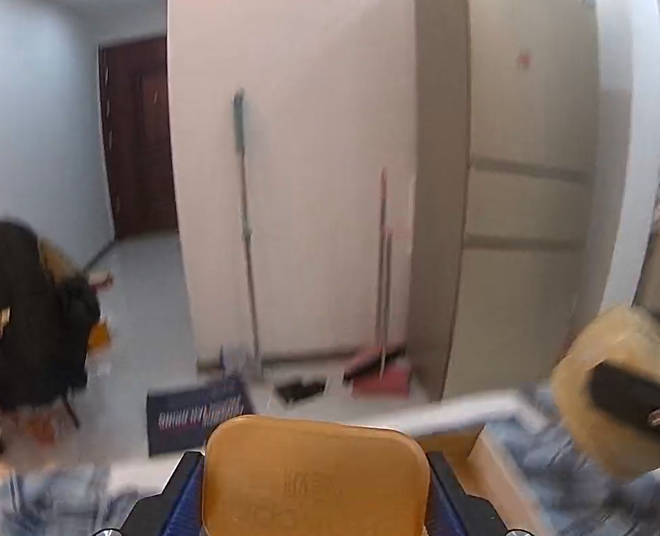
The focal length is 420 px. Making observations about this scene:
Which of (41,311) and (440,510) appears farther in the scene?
(41,311)

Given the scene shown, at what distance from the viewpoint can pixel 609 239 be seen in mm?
1434

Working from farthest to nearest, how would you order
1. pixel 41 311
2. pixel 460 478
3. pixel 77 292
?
pixel 77 292 → pixel 41 311 → pixel 460 478

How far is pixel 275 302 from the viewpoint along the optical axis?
170.1 centimetres

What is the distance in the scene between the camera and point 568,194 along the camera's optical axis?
1.22 meters

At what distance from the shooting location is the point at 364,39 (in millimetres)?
1429

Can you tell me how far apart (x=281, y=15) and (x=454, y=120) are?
2.472 feet

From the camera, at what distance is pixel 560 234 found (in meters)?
1.27

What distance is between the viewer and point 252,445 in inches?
3.86

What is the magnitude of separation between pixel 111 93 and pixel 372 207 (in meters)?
3.36

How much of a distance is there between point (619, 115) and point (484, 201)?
825 millimetres

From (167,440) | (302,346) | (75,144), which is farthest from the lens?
(75,144)

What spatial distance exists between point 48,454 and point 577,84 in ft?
7.56

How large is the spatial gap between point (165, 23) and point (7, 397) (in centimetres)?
371.7

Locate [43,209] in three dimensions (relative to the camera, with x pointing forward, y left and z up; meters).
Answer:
(2.456, 2.032, 0.530)

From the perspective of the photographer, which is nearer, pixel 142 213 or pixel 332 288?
pixel 332 288

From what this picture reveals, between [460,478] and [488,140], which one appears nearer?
[460,478]

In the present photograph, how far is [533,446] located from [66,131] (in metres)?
3.70

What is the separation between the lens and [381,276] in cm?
150.0

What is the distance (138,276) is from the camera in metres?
2.99

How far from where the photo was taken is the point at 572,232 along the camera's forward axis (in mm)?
1277

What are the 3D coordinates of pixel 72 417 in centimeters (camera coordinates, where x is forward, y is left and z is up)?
(135.6, 104.4, -55.7)

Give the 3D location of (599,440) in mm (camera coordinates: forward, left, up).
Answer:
(117, -99, -56)
